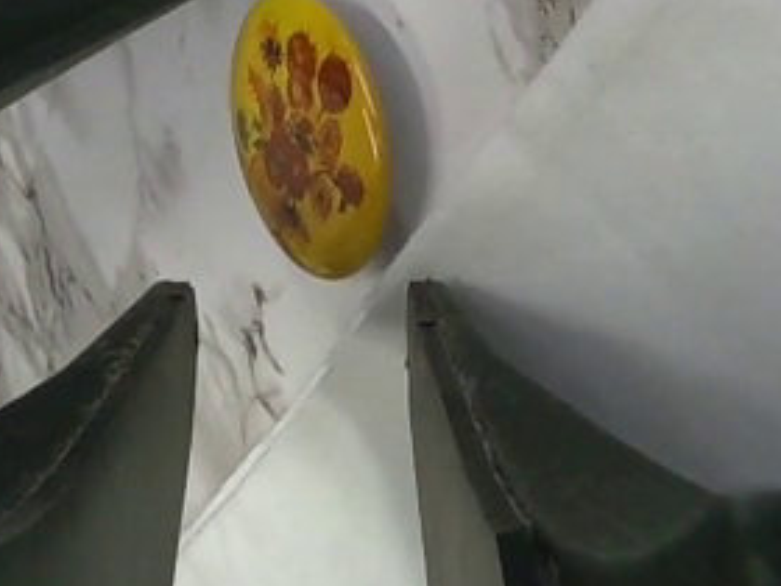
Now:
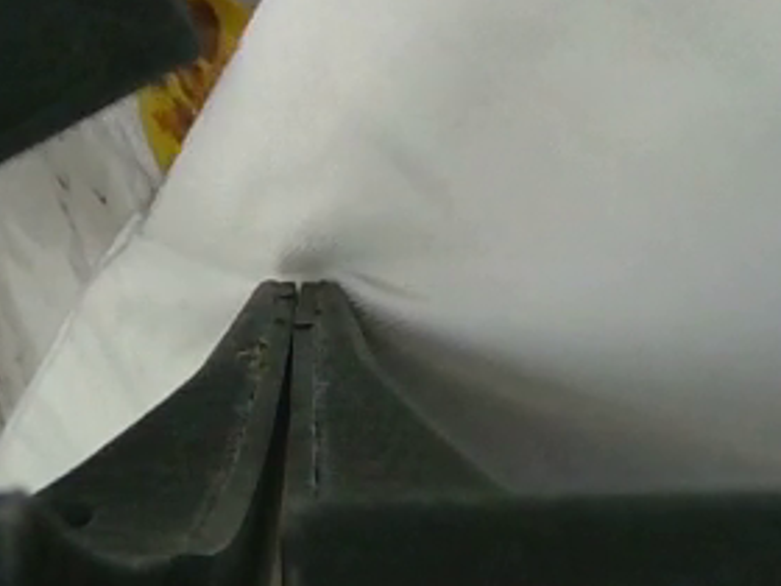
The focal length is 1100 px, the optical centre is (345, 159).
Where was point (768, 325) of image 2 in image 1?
out of view
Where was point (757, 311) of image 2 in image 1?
out of view
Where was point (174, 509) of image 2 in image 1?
on the gripper
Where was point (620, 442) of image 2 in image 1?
out of view
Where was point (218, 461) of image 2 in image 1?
on the gripper
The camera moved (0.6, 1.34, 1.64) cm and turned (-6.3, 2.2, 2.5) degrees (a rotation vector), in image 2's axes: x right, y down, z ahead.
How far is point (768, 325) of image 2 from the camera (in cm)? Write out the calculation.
Match in image 1: out of view, so can't triangulate
Depth by eye ≈ 10.0 cm
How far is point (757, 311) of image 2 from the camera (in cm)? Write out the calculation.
Match in image 1: out of view, so can't triangulate
Depth by eye ≈ 10.1 cm
